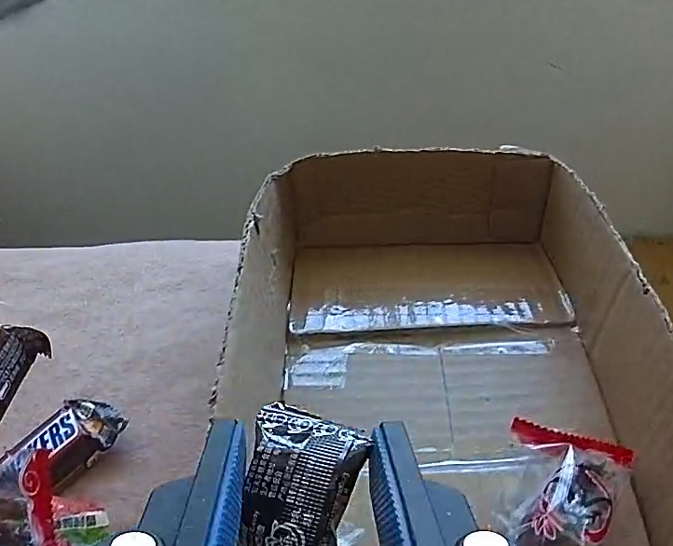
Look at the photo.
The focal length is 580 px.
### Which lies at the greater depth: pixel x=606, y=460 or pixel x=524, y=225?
Pixel x=524, y=225.

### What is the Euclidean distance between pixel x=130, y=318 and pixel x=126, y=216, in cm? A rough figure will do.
roughly 54 cm

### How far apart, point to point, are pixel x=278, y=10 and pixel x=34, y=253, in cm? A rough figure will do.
roughly 42 cm

